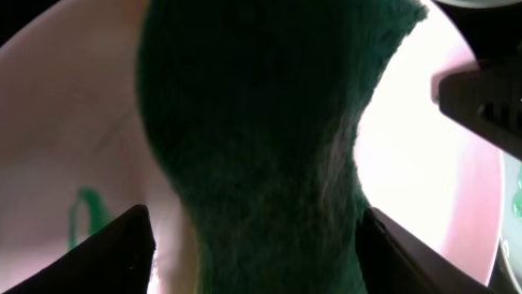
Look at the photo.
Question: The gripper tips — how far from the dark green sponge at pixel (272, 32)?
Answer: About 53 mm.

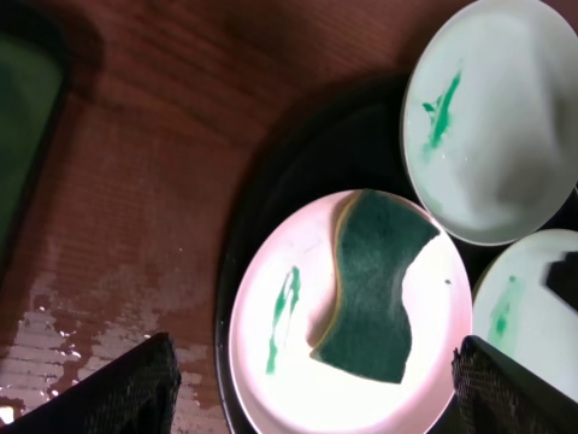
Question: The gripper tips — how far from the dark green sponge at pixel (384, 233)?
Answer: About 162 mm.

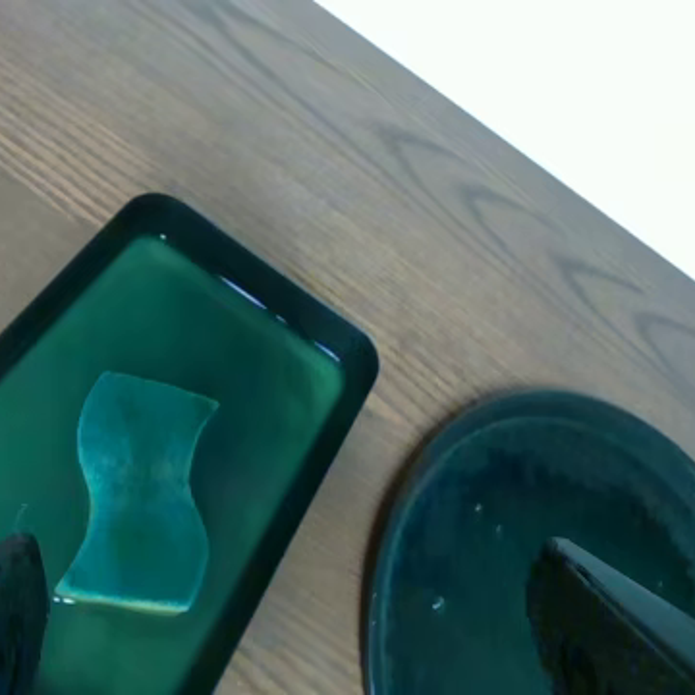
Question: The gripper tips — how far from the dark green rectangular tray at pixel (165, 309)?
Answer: About 319 mm.

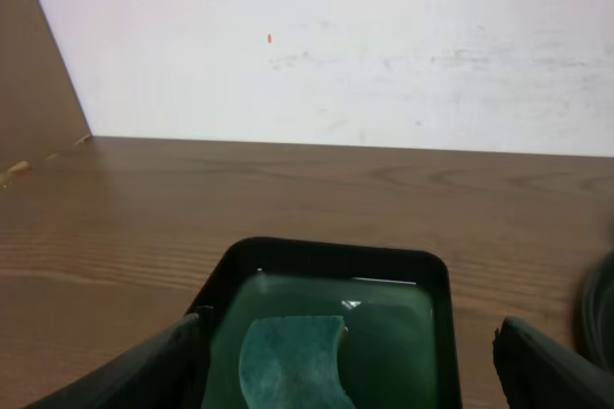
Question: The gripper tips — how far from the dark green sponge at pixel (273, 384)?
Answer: About 161 mm.

